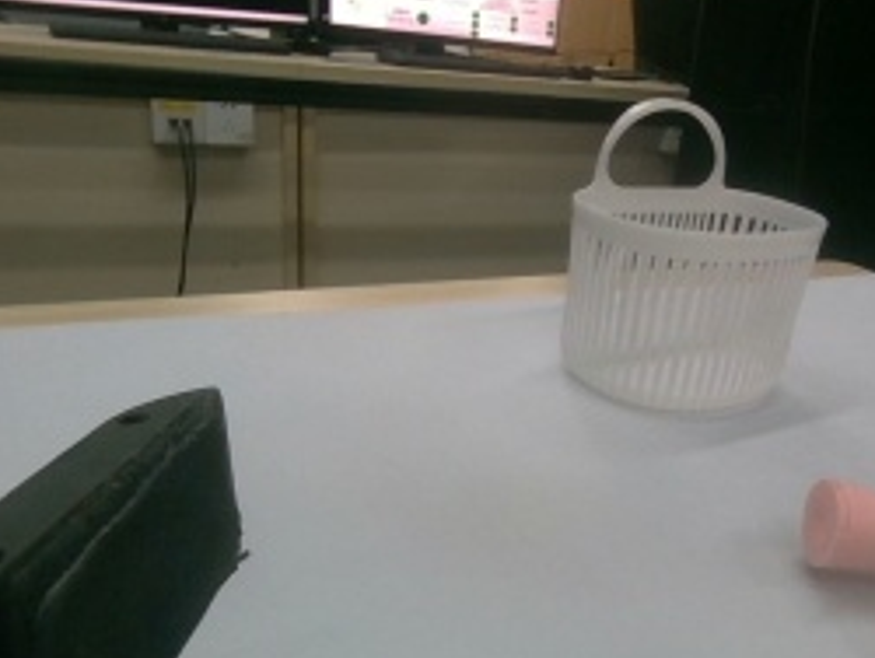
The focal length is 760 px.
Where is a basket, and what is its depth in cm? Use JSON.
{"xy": [691, 253], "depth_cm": 33.7}
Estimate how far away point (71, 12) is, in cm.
150.0
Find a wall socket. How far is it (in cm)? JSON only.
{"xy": [222, 120], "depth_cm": 134.0}
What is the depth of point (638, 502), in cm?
30.5
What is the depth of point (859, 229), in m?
1.485
